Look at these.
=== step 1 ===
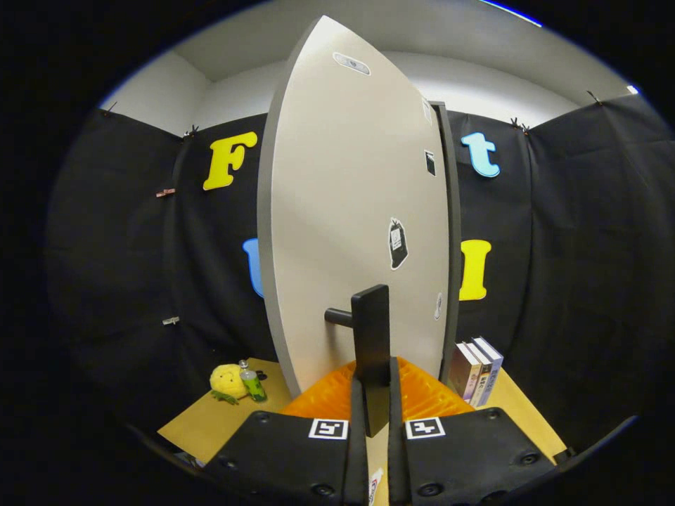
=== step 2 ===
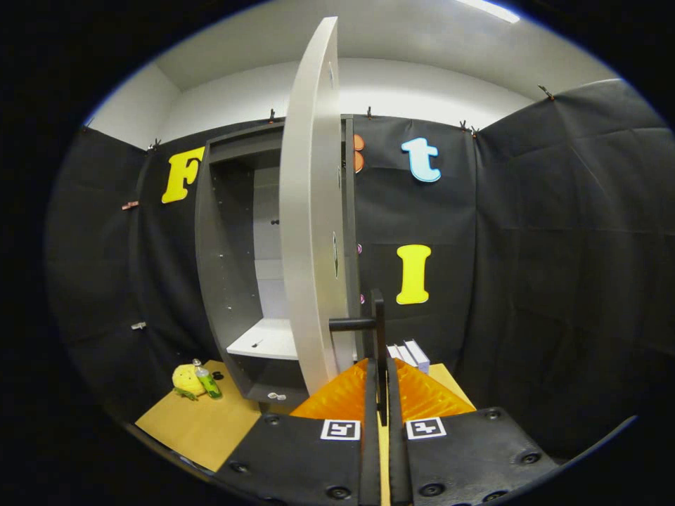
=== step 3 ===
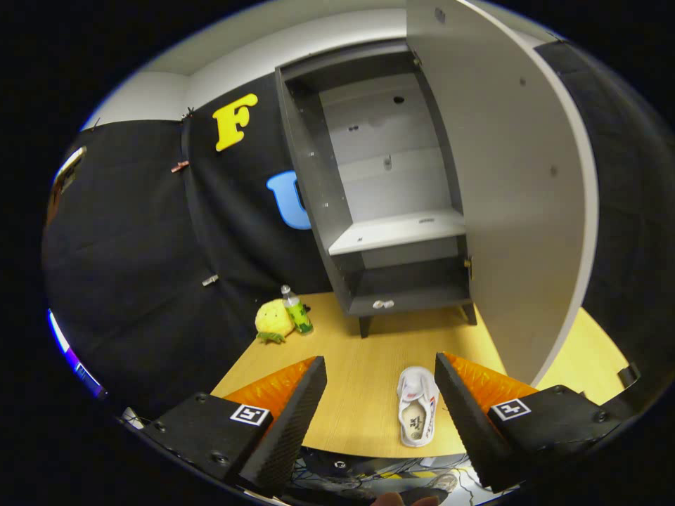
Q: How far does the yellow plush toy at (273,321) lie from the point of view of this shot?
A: ~75.1 cm
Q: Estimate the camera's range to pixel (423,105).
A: ~57.2 cm
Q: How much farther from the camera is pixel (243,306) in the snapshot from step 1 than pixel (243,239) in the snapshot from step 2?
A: 18.0 cm
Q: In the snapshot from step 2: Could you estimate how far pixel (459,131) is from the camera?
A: ~93.0 cm
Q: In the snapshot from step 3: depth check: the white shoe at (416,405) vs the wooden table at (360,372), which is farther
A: The wooden table
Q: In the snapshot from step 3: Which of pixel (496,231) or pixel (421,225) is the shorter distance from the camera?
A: Pixel (496,231)
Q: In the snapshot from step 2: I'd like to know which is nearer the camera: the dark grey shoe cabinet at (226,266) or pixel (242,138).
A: Pixel (242,138)
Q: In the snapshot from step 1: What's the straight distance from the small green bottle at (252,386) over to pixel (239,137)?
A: ~111.7 cm
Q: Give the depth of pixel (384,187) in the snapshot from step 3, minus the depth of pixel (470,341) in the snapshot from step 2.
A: -26.3 cm
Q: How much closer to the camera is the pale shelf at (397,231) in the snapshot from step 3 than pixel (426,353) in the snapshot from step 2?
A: 48.4 cm
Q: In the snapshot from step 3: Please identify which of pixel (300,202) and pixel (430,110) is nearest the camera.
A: Pixel (430,110)
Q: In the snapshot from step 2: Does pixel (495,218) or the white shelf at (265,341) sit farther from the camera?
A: Pixel (495,218)
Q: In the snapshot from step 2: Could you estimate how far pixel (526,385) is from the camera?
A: ~56.1 cm
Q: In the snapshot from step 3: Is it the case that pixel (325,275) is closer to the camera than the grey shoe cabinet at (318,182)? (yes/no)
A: No
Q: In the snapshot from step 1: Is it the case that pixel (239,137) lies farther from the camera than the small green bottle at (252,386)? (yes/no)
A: Yes
